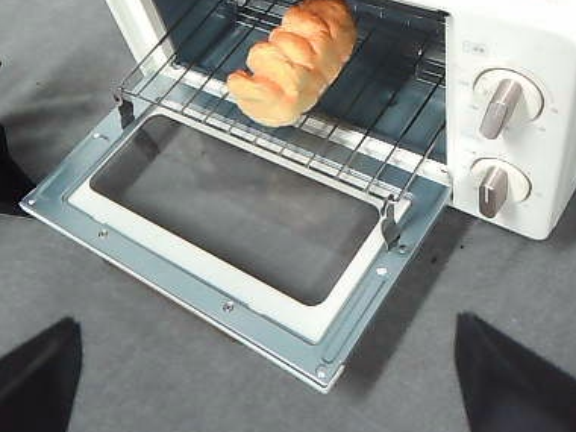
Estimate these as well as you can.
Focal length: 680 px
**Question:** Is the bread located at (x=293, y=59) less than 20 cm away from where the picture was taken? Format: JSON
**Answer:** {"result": false}

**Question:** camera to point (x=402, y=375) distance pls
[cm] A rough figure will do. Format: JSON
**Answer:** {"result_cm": 45}

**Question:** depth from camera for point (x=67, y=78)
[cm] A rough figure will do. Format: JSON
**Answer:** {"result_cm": 67}

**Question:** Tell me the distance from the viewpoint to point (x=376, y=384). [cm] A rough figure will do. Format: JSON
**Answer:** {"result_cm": 45}

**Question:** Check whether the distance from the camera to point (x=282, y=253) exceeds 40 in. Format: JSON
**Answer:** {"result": false}

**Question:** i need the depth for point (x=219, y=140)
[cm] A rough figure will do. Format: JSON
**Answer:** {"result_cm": 59}

